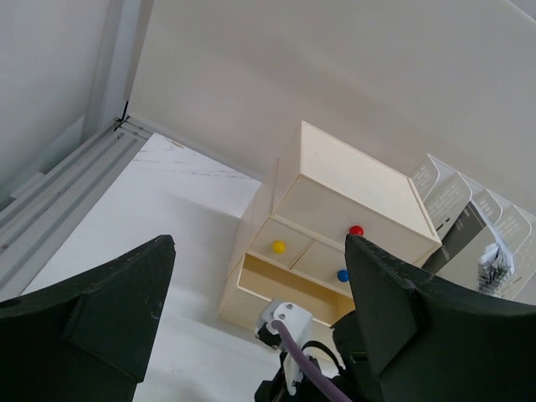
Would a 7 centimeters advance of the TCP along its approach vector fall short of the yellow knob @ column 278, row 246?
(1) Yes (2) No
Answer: 1
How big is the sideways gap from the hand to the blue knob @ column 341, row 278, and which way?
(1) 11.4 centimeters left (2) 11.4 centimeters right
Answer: 2
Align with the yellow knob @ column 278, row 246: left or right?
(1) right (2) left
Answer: 1
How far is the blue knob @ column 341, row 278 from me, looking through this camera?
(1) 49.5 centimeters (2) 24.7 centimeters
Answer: 1
